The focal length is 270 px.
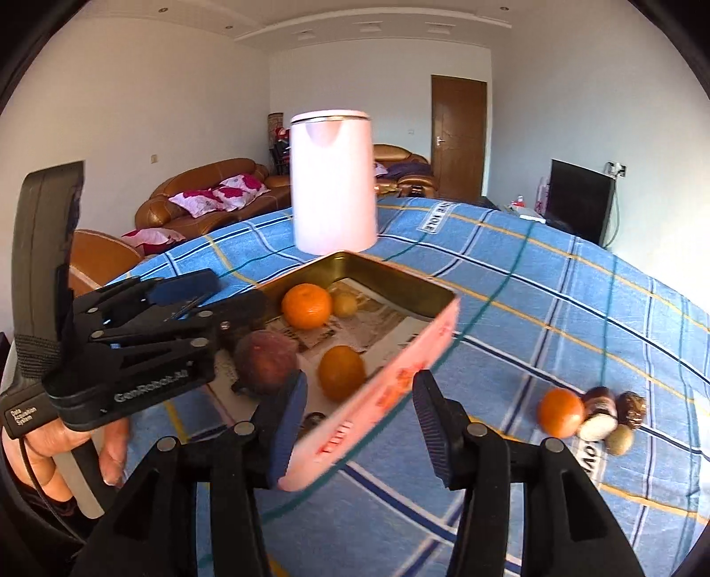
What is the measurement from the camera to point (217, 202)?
206.3 centimetres

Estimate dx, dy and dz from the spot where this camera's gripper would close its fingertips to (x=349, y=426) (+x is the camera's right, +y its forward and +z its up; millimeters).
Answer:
(-6, 14, -31)

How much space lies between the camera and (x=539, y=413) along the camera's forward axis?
0.511 ft

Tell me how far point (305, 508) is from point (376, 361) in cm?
13.0

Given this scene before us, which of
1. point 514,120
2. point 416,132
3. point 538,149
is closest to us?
point 538,149

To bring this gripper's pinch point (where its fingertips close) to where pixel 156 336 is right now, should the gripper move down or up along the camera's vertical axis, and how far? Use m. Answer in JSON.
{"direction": "up", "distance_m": 0.023}

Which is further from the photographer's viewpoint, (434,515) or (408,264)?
(408,264)

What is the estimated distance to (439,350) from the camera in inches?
8.62

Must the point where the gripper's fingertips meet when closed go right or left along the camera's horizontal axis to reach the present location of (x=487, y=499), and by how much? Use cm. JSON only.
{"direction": "right", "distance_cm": 2.9}

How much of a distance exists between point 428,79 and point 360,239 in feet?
14.034

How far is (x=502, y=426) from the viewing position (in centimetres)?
16.2

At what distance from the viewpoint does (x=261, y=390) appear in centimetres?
17.0

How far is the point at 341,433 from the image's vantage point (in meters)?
0.139

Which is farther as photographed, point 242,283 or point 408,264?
point 408,264

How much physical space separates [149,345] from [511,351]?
270 millimetres

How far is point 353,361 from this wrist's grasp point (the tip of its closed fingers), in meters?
0.056

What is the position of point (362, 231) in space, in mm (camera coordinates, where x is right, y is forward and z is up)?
(7, 409, 115)

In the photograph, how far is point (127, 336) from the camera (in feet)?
0.297

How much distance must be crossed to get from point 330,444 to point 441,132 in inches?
176.79

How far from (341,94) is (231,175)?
2.191 meters

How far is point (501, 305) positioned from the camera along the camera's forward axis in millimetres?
285

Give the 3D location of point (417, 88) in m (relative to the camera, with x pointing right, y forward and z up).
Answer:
(0.891, 3.048, 3.257)

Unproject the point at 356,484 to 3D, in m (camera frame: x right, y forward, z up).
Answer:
(-0.001, 0.139, -0.107)

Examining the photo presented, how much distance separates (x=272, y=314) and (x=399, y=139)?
4.222 m

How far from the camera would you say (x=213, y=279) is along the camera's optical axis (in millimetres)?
192

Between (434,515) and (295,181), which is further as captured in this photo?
(295,181)

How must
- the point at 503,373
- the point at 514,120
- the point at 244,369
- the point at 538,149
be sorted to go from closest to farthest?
the point at 244,369
the point at 503,373
the point at 538,149
the point at 514,120
